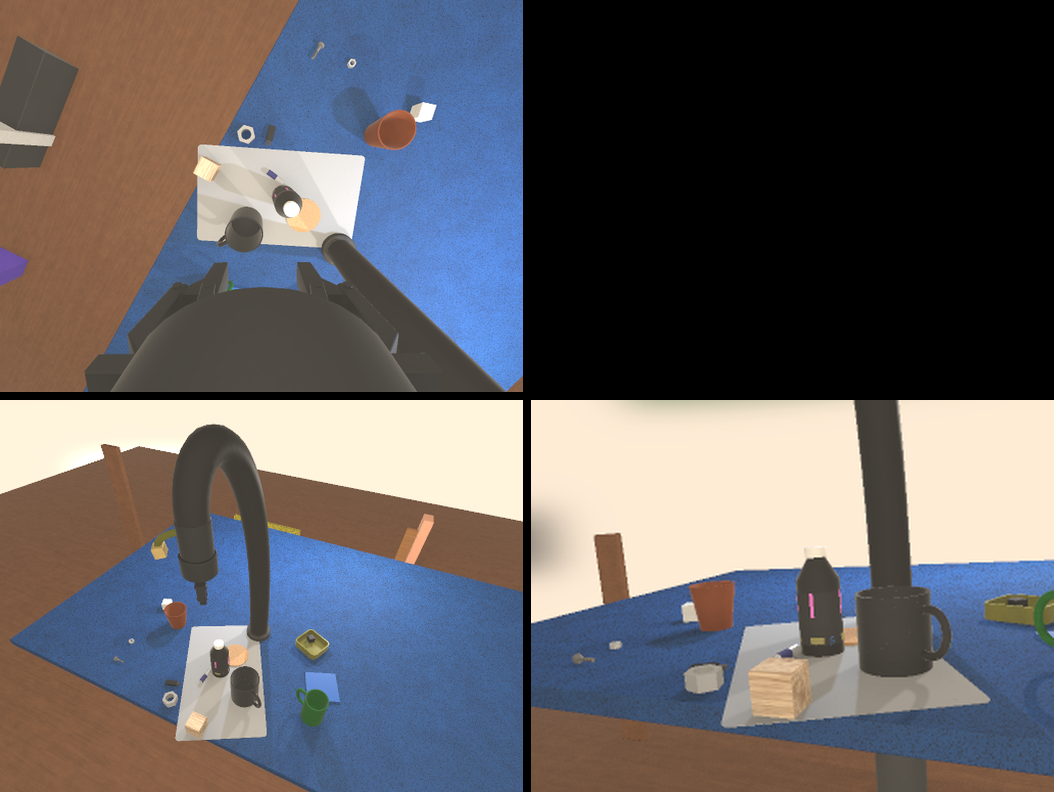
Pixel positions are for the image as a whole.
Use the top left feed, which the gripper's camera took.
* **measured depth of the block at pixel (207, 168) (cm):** 45.5
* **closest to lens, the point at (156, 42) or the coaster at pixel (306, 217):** coaster at pixel (306, 217)
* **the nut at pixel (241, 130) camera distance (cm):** 46.4
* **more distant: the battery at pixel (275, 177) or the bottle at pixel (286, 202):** battery
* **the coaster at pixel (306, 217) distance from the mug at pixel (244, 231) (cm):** 17.1
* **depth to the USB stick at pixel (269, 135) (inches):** 18.7
